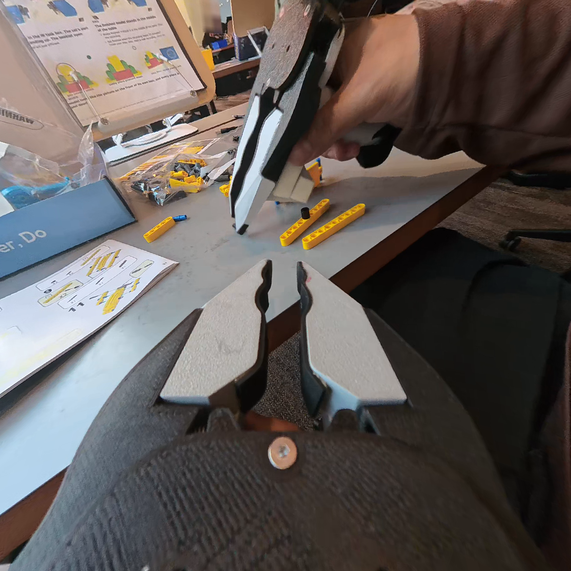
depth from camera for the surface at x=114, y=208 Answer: 28.2cm.
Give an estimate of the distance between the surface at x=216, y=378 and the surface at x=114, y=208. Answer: 30.3cm.
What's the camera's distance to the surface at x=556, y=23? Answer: 13.3cm.
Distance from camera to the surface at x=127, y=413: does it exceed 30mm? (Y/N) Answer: Y.
